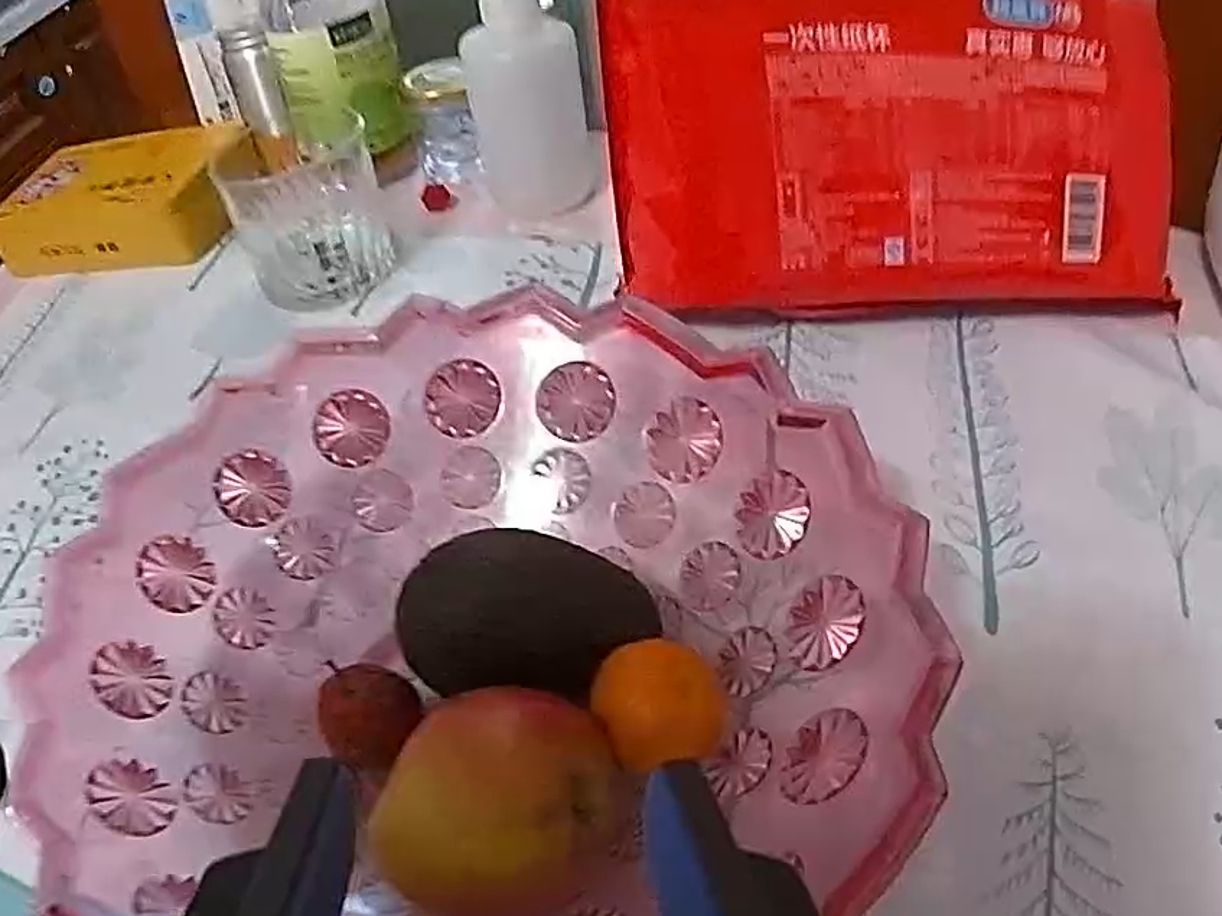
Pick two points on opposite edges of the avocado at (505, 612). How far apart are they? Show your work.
True size ≈ 8.1 cm
Opposite edges: (397, 608), (660, 620)
Apparent size = √((660 − 397)² + (620 − 608)²) = 263 px
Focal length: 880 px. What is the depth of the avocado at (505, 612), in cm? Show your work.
Depth = focal length × true size ÷ apparent size = 880 × 8.1 ÷ 263 = 27.1 cm
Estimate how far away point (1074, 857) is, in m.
0.23
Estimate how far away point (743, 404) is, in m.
0.28
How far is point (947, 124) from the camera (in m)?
0.30
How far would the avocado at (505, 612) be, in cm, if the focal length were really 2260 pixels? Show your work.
Depth = focal length × true size ÷ apparent size = 2260 × 8.1 ÷ 263 = 69.6 cm
